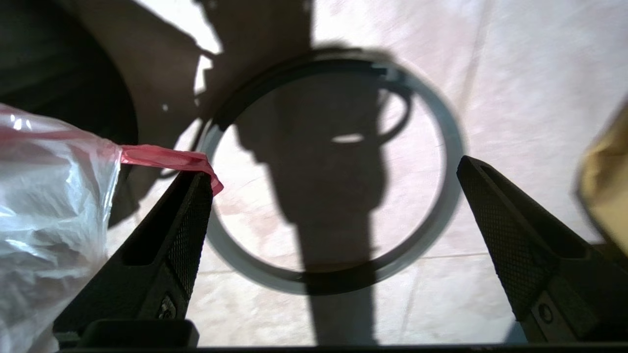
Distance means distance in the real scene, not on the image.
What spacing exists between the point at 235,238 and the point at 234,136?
11.4cm

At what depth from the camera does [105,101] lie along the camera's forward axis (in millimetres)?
233

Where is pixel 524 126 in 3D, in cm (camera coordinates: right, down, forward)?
(20.4, -5.0, 30.4)

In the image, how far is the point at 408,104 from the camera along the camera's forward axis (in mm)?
279

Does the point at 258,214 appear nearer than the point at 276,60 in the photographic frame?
No

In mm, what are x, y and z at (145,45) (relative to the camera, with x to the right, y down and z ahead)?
(-124, -97, 232)

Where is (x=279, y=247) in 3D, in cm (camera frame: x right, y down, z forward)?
(-3.8, 7.6, 34.5)

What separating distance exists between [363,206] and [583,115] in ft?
0.77

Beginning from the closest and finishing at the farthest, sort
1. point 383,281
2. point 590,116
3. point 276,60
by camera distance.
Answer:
point 276,60
point 590,116
point 383,281

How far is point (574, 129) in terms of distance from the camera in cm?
31.3

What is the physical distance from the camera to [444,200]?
33.3 cm

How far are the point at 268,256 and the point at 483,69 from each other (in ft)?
0.91

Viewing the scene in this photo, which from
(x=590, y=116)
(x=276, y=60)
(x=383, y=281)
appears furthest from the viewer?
(x=383, y=281)

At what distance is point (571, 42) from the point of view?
0.879ft

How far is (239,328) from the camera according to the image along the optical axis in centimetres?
40.1

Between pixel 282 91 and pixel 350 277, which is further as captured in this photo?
pixel 350 277

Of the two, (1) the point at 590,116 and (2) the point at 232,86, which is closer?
(2) the point at 232,86

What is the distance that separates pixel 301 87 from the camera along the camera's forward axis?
0.26 m

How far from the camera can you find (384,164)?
12.15 inches

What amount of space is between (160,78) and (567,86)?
14.01 inches

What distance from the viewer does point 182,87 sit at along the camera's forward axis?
0.25 m

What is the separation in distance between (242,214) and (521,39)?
295 millimetres

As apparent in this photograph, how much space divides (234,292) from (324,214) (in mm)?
147
